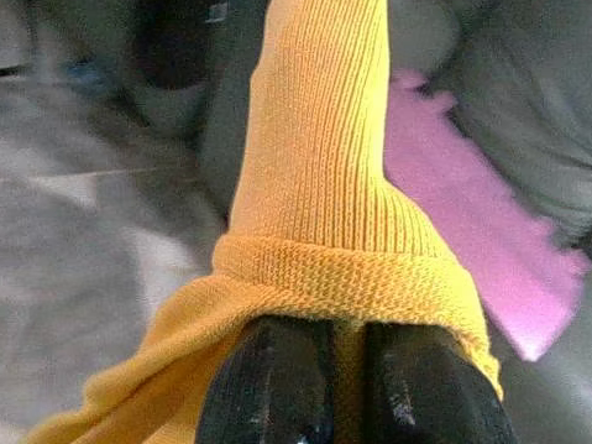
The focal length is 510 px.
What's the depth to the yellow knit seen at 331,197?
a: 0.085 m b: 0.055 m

a

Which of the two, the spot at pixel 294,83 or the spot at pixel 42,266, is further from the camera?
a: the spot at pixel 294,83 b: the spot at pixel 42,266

b

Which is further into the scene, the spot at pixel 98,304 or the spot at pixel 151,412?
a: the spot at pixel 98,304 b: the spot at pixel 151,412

a

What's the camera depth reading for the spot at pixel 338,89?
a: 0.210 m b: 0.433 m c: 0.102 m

c

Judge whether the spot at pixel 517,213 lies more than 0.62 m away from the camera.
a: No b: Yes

b

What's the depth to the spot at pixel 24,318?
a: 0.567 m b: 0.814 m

b

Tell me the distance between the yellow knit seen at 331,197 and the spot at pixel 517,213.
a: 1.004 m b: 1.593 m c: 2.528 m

a

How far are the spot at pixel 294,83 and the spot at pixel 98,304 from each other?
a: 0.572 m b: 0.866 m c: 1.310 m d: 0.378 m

b

